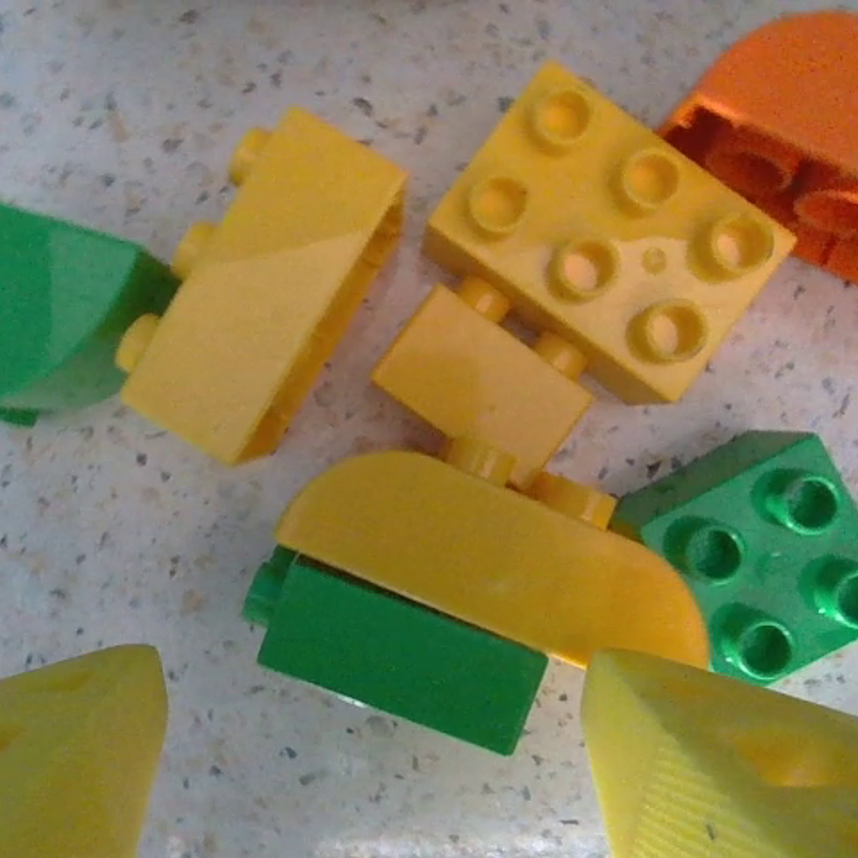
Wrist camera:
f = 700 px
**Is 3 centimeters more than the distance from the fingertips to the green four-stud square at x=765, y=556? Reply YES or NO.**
NO.

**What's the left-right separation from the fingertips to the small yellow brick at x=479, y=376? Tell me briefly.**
Probably 1.7 centimeters to the right.

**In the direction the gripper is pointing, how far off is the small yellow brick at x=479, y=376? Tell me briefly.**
3.5 centimeters.

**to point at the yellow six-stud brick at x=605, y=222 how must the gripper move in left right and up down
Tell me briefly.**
3.5 centimeters to the right and 5.3 centimeters up.

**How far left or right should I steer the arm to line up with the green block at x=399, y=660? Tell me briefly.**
Best guess: 0.4 centimeters to the right.

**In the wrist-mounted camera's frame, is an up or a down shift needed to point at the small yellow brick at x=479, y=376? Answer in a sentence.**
Head up to aim at the small yellow brick at x=479, y=376.

